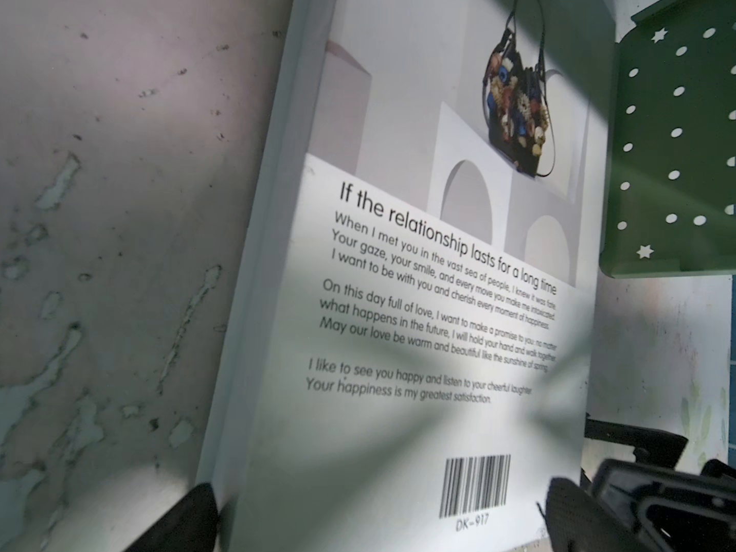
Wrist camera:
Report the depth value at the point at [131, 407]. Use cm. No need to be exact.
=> I'd estimate 11 centimeters.
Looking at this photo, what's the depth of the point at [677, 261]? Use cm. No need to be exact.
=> It's about 22 centimeters away.
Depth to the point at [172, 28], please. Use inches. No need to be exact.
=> About 5 inches.
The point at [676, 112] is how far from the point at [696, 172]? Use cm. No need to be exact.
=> Roughly 5 centimeters in a straight line.
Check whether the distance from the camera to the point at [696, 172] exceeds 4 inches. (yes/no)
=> Yes.
